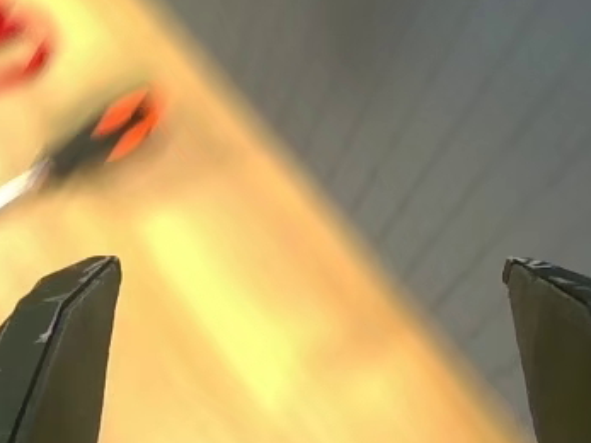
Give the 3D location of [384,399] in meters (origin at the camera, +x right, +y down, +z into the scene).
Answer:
(0.046, 0.093, 0.355)

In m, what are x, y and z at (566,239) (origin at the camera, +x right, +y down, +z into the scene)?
(0.115, 0.008, 0.294)

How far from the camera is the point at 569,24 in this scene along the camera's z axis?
0.258m

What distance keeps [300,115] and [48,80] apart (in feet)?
0.529

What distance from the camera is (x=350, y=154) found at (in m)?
0.378

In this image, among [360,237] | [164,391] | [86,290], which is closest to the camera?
[86,290]

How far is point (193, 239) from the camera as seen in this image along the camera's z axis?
0.380m

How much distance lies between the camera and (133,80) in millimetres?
440

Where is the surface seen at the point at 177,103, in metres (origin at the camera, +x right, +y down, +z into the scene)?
(-0.077, -0.077, 0.440)

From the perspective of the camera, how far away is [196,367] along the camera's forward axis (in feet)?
1.099

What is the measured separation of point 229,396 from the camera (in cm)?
33.1

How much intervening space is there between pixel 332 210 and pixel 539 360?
0.295 m

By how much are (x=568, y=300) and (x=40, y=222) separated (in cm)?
30.9

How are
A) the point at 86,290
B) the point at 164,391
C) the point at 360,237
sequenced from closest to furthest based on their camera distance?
the point at 86,290
the point at 164,391
the point at 360,237

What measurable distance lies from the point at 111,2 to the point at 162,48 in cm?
5.5

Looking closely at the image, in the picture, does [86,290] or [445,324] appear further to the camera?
[445,324]

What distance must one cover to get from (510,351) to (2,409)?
11.90 inches

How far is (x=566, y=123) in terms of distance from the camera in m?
0.274

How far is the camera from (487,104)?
29.8 cm

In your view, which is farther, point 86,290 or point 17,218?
point 17,218

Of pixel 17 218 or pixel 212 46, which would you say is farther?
pixel 212 46

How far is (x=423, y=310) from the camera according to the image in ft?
1.241

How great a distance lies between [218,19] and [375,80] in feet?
0.433
